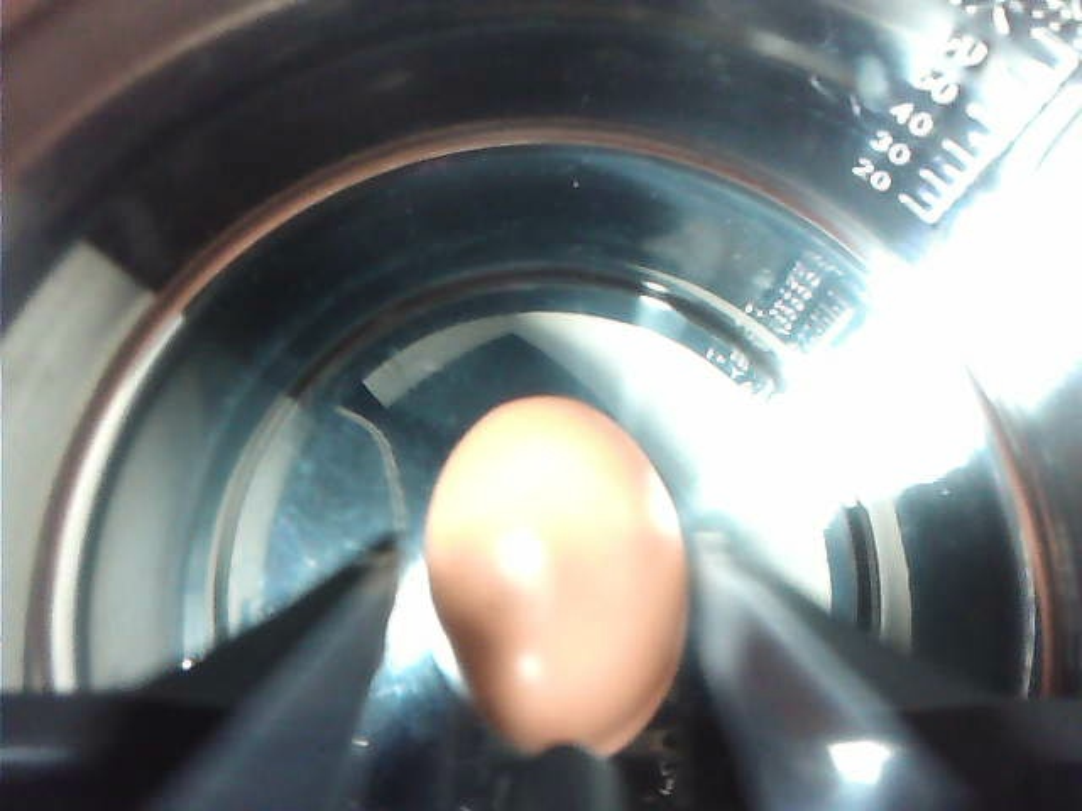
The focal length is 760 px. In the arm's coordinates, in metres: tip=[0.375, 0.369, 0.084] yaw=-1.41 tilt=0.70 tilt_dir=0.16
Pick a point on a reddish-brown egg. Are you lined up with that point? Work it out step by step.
Reddish-brown egg: at (557, 560)
Spot straight below the gripper: (553, 550)
Error right in the picture ≈ 0.000 m
Error up in the picture ≈ -0.004 m
Picture right, in the arm's axes = (cos(yaw), sin(yaw)) = (cos(-1.41), sin(-1.41)) = (0.160, -0.987)
Picture up, in the arm's axes = (-sin(yaw), cos(yaw)) = (0.987, 0.160)
Move = error right × picture right + error up × picture up = 0.000 × (0.160, -0.987) + (-0.004) × (0.987, 0.160) = (-0.004, -0.001) m
New position = tip + move = (0.375, 0.369) + (-0.004, -0.001) = (0.371, 0.368) m
Distance to move = √((-0.004)² + (-0.001)²) = 0.004 m
Lined up (within 0.02 m)? 0.004 < 0.02, so yes
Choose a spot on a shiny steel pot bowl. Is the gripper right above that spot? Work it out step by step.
Shiny steel pot bowl: at (812, 288)
Spot straight below the gripper: (553, 550)
Error right in the picture ≈ 0.053 m
Error up in the picture ≈ 0.055 m
Picture right, in the arm's axes = (cos(yaw), sin(yaw)) = (cos(-1.41), sin(-1.41)) = (0.160, -0.987)
Picture up, in the arm's axes = (-sin(yaw), cos(yaw)) = (0.987, 0.160)
Move = error right × picture right + error up × picture up = 0.053 × (0.160, -0.987) + 0.055 × (0.987, 0.160) = (0.063, -0.044) m
New position = tip + move = (0.375, 0.369) + (0.063, -0.044) = (0.438, 0.325) m
Distance to move = √(0.063² + (-0.044)²) = 0.077 m
Lined up (within 0.02 m)? 0.077 ≥ 0.02, so no
